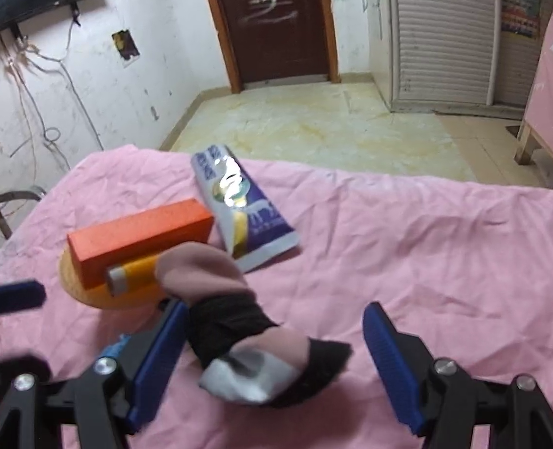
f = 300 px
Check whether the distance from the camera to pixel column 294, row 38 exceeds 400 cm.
nope

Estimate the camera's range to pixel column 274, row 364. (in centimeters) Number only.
10.2

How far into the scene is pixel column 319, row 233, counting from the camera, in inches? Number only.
7.4

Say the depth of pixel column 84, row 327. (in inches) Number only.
6.4

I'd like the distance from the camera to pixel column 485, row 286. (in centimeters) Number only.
13.5

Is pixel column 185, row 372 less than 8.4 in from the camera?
yep

